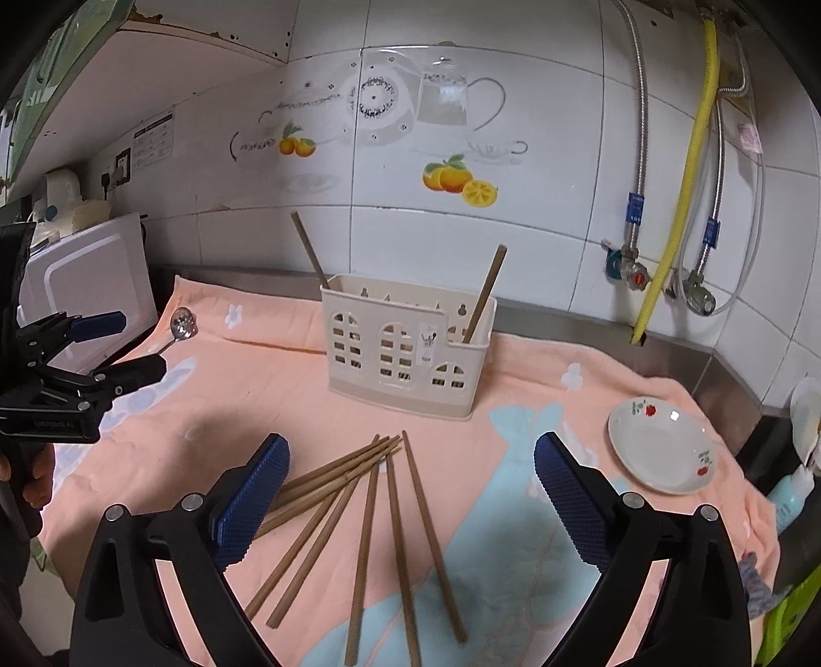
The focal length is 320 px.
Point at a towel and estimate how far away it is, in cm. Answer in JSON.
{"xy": [288, 390], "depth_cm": 40.1}
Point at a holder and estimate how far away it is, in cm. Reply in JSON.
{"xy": [406, 354], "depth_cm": 34.6}
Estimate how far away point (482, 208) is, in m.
0.377
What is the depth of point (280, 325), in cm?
46.8
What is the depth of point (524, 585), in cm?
19.8
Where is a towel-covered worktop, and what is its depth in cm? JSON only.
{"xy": [513, 565], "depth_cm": 21.7}
